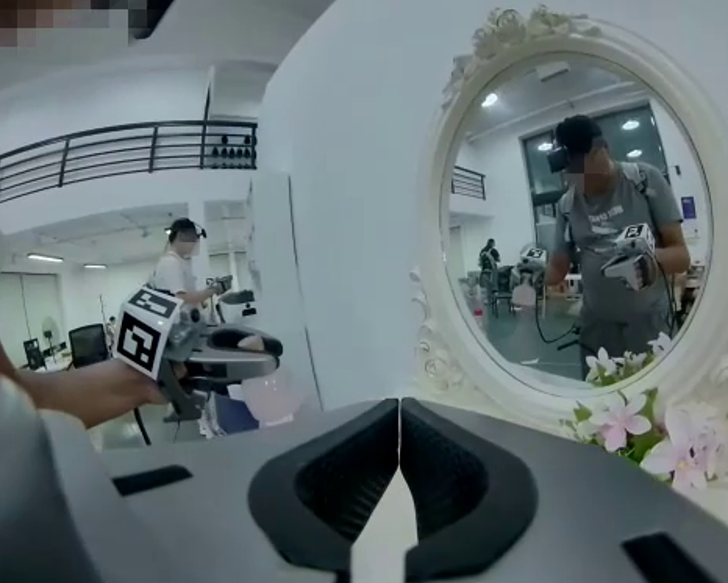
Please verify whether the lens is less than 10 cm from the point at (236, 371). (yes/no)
No.
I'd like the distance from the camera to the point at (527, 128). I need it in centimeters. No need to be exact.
27 cm.
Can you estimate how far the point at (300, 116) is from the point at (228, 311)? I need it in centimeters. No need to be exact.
216 cm.
